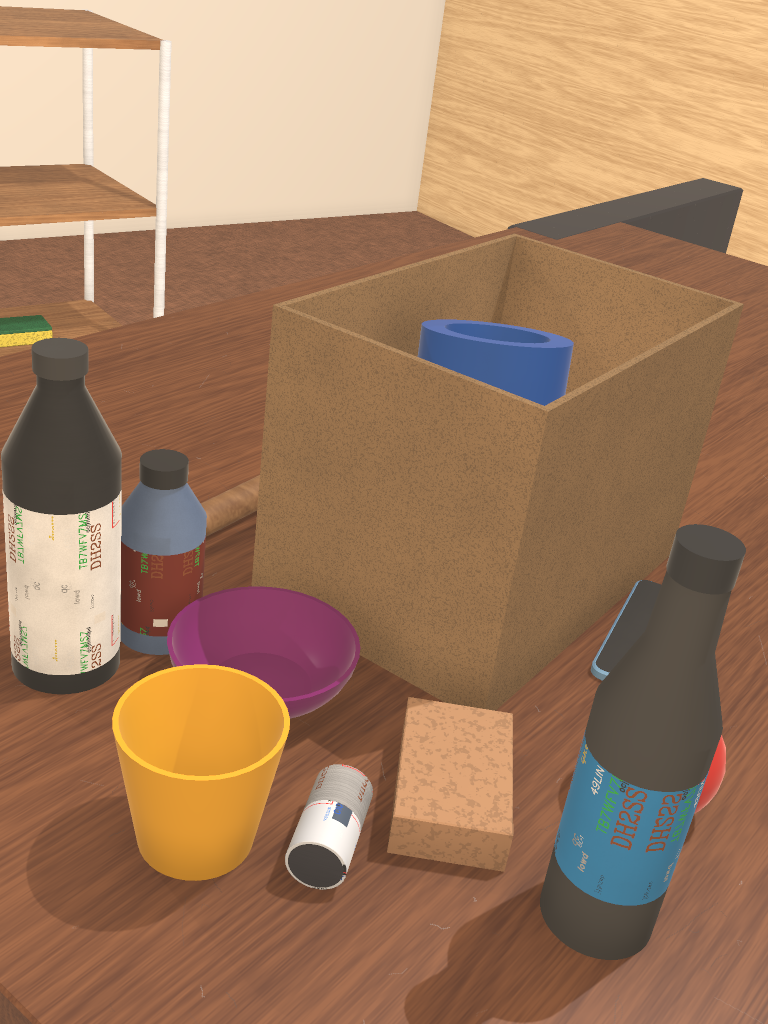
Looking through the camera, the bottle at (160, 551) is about 0.70 metres away.
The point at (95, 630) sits 0.68 metres from the camera.
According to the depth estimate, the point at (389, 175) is 4.99 metres from the camera.
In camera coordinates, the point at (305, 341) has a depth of 0.70 metres.
